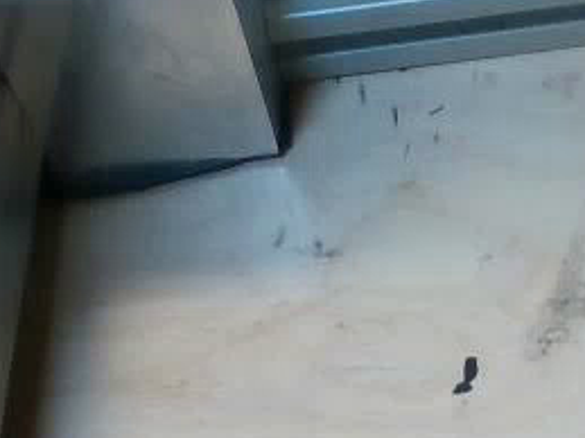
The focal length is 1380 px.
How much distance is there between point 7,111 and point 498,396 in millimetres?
175

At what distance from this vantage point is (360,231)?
1.437 ft

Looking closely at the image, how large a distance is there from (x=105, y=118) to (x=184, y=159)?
30 millimetres

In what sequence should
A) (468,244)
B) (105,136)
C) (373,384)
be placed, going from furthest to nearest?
(105,136)
(468,244)
(373,384)

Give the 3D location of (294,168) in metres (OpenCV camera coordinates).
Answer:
(0.001, -0.017, 0.462)

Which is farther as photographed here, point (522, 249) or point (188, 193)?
point (188, 193)

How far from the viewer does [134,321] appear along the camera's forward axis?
43.3cm

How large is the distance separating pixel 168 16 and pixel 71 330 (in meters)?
0.102

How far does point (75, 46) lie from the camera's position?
42.8cm

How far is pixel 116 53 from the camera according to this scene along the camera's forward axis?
431 millimetres

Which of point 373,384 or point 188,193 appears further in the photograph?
point 188,193

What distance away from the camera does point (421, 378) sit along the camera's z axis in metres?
0.397

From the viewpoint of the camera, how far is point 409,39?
477 mm

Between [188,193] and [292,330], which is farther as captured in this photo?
[188,193]

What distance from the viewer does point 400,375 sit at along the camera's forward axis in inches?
15.71

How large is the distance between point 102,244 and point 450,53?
135 millimetres

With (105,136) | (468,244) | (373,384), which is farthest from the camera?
(105,136)

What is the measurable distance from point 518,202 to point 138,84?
0.125 m

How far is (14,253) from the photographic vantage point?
0.422 metres

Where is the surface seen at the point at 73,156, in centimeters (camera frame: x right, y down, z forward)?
(-7.2, -2.0, 46.3)

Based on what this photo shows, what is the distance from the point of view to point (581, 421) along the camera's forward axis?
0.377 metres

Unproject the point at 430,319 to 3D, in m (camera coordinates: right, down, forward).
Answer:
(0.041, 0.030, 0.410)

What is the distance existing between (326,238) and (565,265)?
0.253ft
